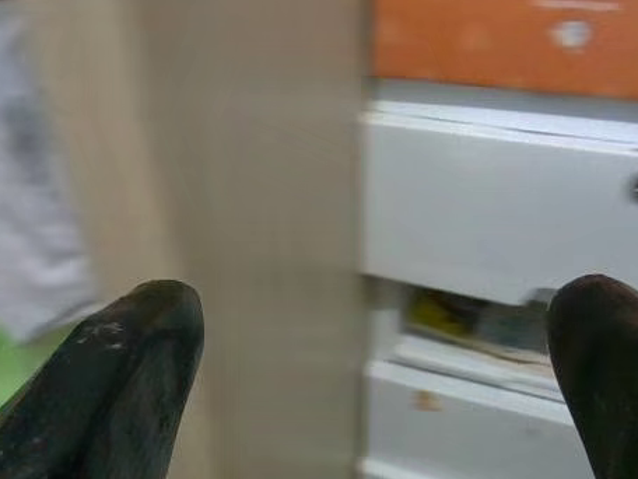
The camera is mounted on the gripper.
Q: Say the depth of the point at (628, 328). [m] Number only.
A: 0.075
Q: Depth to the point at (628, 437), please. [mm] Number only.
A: 72
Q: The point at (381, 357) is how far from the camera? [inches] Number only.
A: 23.6
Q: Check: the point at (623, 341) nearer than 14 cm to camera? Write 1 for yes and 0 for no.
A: 1
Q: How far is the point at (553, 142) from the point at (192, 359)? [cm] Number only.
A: 35.3
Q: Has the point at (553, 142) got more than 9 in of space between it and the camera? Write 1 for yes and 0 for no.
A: 1
